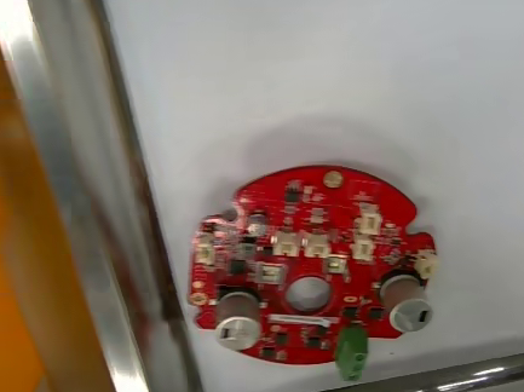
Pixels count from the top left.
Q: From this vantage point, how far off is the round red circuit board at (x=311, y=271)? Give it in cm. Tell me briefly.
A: The round red circuit board at (x=311, y=271) has a depth from the camera of 17.7 cm.
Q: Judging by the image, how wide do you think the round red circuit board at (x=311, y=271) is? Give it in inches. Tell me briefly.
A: Edge to edge, the round red circuit board at (x=311, y=271) spans 3.4 in.
